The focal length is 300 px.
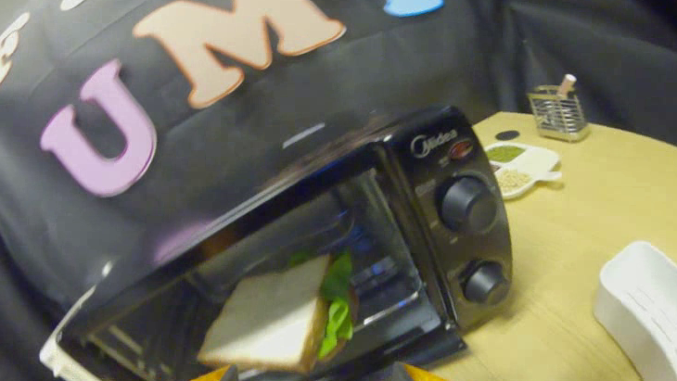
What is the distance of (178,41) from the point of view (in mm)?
496

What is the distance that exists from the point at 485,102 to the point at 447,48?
0.587 feet

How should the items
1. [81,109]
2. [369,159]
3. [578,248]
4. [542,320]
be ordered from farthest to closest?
[81,109] → [578,248] → [542,320] → [369,159]

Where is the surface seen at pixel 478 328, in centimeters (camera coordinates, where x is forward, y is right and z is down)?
(20.2, 11.6, 12.0)

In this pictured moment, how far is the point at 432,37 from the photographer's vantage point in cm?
59.7

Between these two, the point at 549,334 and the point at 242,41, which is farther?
the point at 242,41

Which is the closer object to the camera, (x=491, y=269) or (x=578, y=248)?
(x=491, y=269)

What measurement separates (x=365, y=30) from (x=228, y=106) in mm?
344

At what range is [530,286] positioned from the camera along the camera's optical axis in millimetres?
217

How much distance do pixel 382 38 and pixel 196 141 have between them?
0.467 meters

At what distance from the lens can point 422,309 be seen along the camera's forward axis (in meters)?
0.204

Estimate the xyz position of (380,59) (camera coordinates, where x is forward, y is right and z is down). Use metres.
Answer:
(0.599, 0.093, -0.329)

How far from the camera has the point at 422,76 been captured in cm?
62.5

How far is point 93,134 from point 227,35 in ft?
1.268

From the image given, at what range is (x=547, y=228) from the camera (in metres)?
0.276

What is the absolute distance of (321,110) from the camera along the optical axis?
614 millimetres

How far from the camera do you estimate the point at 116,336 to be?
16.6cm

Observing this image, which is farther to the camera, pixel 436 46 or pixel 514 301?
pixel 436 46

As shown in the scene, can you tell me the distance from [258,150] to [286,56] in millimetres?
238

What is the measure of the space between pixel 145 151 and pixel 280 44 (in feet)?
1.251

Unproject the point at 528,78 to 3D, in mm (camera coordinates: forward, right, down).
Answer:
(695, 540, -406)

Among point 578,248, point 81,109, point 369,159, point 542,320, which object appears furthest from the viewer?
point 81,109

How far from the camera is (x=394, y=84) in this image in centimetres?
62.1
